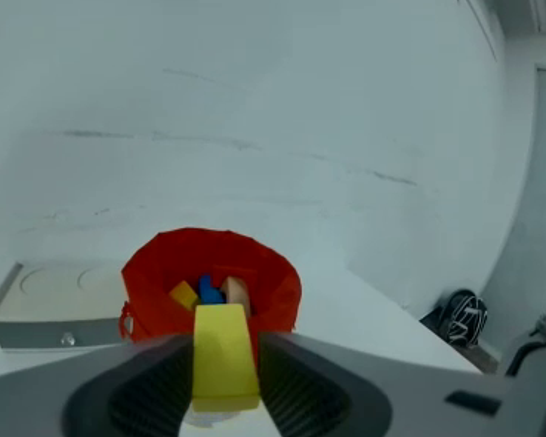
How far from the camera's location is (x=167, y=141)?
0.332m

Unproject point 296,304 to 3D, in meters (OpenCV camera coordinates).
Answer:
(0.024, 0.081, 0.204)

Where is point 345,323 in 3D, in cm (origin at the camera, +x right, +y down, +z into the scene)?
(16.4, 22.5, 46.0)

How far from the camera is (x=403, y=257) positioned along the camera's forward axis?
38.01 inches

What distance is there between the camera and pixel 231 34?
0.324 metres

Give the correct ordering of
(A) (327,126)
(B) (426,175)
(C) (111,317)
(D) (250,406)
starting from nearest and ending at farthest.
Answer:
(D) (250,406) < (C) (111,317) < (A) (327,126) < (B) (426,175)

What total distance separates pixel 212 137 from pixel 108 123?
17.5cm

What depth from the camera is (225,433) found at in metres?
0.199

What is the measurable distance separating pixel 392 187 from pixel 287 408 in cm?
78.2

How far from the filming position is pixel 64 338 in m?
0.196

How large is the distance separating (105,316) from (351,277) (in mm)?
640

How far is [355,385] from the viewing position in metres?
0.054

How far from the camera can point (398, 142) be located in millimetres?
666

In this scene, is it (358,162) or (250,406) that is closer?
(250,406)

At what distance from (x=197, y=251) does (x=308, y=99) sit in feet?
1.252

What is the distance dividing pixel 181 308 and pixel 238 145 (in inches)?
12.74

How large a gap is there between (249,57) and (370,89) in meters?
0.346

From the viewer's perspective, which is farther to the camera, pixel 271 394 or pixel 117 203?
pixel 117 203

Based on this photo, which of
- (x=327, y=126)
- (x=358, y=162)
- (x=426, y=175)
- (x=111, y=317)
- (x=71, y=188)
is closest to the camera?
(x=111, y=317)

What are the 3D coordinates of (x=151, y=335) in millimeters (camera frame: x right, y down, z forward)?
(-98, 99, 153)

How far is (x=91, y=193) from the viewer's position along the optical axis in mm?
287

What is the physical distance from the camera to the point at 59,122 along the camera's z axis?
0.748 ft

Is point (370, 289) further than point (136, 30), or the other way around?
point (370, 289)
